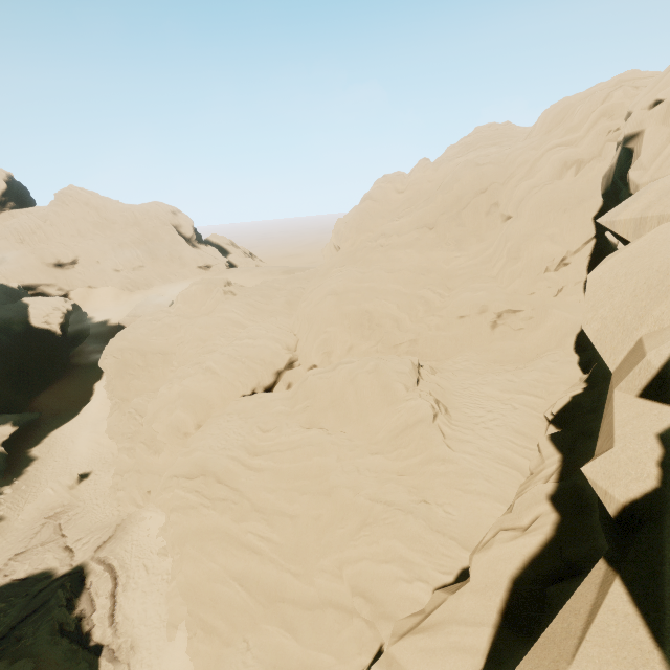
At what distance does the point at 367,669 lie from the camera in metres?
11.3

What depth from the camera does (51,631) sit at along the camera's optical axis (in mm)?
21312

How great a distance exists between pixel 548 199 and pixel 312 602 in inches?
969

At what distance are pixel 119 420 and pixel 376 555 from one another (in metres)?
36.7

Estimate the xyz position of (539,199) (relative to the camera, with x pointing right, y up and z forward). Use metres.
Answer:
(12.34, 8.18, 20.20)

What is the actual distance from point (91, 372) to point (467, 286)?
56.7 m

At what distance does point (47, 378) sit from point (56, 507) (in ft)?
85.6

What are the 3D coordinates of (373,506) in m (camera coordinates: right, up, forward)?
(1.56, -6.99, 13.67)

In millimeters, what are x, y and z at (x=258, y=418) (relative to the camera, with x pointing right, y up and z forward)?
(-4956, -5361, 21578)

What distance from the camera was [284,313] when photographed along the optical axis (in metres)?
34.8

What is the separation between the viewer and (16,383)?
151 feet

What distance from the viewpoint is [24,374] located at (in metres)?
46.7

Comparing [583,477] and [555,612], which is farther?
[583,477]

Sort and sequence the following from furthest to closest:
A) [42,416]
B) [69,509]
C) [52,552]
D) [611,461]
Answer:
[42,416]
[69,509]
[52,552]
[611,461]

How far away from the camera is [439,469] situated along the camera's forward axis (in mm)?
13633

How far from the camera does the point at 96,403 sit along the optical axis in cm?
4494

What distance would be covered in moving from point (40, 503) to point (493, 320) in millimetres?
41236

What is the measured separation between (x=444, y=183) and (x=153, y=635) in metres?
36.4

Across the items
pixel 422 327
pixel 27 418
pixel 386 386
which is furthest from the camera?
pixel 27 418

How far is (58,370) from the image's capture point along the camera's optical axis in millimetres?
49469

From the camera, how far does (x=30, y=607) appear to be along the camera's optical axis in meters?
22.7

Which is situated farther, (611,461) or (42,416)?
(42,416)

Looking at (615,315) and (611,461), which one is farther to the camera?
(615,315)
